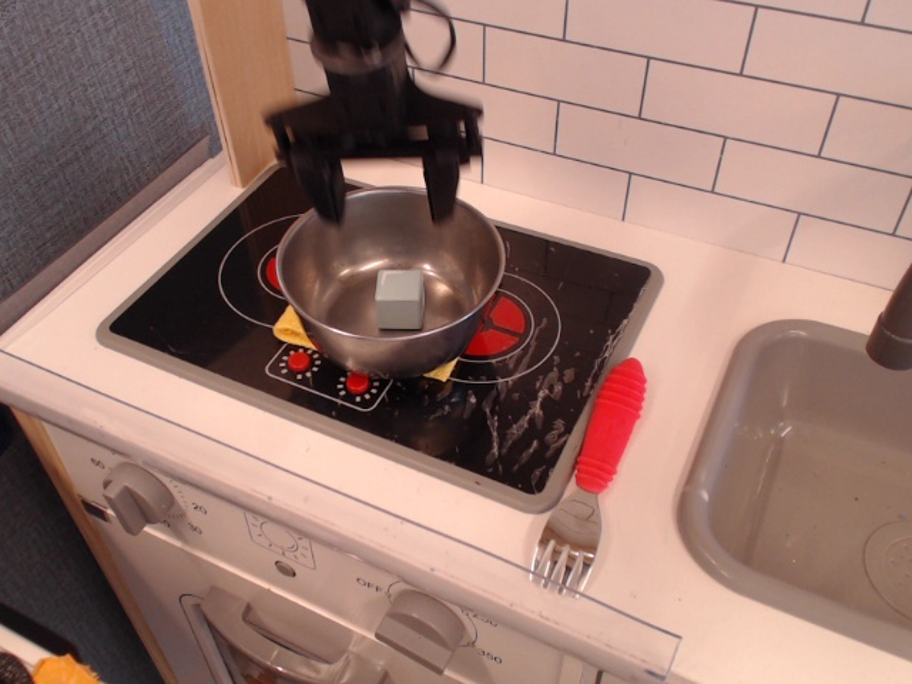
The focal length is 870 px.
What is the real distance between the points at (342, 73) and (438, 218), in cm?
10.6
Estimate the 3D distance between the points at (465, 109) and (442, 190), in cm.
4.3
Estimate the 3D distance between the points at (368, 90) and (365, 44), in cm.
2.6
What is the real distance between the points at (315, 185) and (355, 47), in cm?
8.7
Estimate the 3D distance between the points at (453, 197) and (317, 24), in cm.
11.2
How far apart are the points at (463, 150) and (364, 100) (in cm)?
5.7
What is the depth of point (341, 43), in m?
0.36
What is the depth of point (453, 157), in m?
0.41
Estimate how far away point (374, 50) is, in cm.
35.6
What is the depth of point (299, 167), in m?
0.42
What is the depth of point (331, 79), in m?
0.37
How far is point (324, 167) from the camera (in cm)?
41.7
